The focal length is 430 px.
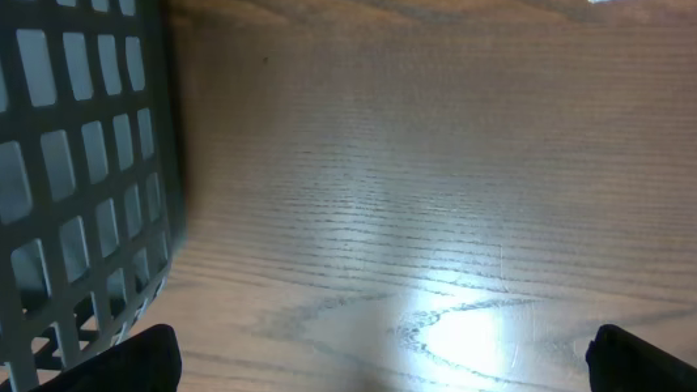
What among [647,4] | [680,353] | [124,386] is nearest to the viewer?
[124,386]

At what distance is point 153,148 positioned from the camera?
24.4cm

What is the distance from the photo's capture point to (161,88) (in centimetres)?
26.2

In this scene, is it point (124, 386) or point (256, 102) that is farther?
point (256, 102)

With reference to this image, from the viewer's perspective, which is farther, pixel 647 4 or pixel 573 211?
pixel 573 211

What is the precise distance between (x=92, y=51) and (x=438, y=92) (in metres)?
0.176

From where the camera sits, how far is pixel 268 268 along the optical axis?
1.021 feet

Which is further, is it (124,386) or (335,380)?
(335,380)

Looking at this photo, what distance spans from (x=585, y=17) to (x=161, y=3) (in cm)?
24.9

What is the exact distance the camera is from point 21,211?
0.502 feet

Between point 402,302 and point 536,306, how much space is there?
0.309ft

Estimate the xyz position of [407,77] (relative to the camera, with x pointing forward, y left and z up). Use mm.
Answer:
(255, -36, 71)

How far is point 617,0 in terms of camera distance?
224 mm

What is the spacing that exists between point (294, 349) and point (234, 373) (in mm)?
58

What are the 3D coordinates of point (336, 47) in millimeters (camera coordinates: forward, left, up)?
(257, 7, 89)

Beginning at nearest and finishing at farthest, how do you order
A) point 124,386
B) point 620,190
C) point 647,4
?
point 124,386
point 647,4
point 620,190

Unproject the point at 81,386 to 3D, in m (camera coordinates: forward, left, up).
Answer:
(0.071, 0.043, -0.031)

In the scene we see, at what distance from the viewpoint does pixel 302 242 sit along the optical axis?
300 mm

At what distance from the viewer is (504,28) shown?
238 millimetres

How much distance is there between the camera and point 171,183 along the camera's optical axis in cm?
27.6

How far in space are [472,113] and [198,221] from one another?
0.661 ft

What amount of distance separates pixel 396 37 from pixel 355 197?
0.104 meters

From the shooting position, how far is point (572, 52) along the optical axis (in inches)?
9.26
